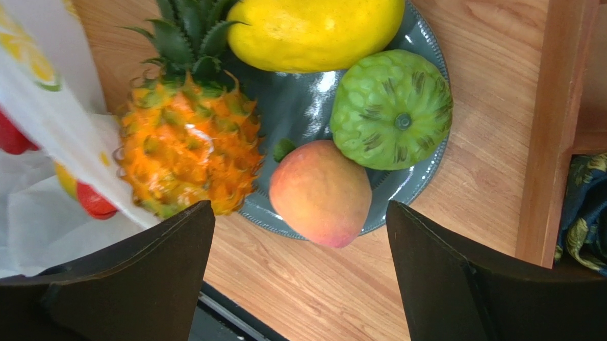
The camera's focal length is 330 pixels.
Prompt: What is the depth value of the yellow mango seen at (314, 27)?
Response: approx. 19.4 cm

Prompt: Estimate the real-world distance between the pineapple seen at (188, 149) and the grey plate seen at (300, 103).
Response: approx. 10.6 cm

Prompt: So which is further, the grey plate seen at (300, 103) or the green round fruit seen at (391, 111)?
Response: the grey plate

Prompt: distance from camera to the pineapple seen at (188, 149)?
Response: approx. 20.3 cm

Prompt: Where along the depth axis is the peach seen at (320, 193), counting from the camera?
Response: approx. 21.5 cm

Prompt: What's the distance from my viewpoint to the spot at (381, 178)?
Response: approx. 26.5 cm

